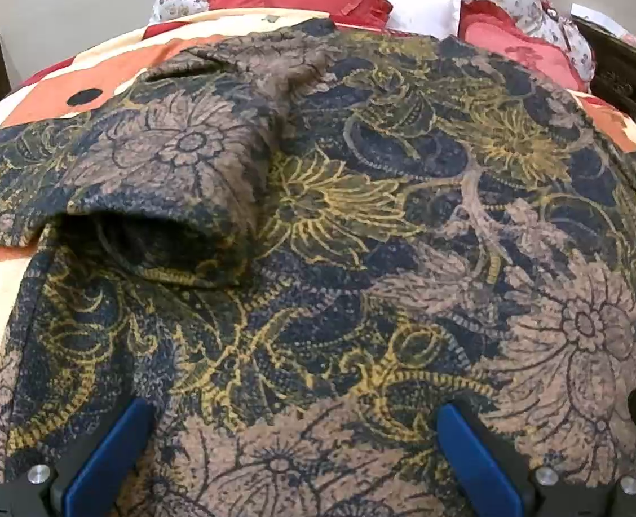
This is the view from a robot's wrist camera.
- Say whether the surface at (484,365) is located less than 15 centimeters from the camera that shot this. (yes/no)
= Yes.
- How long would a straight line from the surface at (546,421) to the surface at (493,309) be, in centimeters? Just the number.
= 5.0
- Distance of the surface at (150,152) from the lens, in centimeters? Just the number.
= 13.3
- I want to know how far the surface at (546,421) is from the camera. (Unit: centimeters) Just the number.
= 9.3
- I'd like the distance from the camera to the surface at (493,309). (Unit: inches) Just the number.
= 5.0
